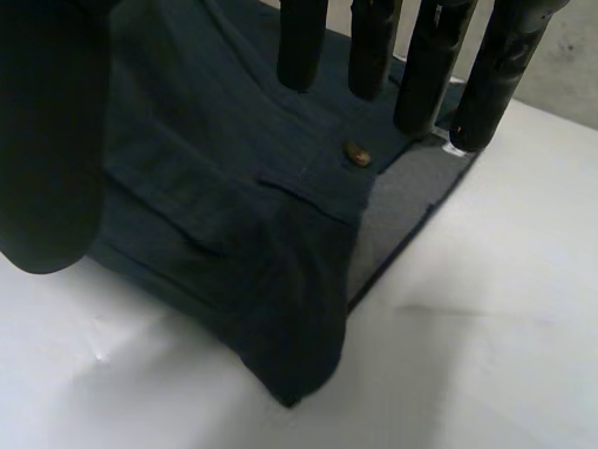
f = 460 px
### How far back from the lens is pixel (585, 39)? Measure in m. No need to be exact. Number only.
0.55

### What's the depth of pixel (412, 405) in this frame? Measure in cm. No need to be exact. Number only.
16

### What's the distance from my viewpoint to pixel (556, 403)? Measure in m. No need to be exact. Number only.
0.18

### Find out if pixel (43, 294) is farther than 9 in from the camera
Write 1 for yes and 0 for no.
0

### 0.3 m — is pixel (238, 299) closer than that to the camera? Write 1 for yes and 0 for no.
1

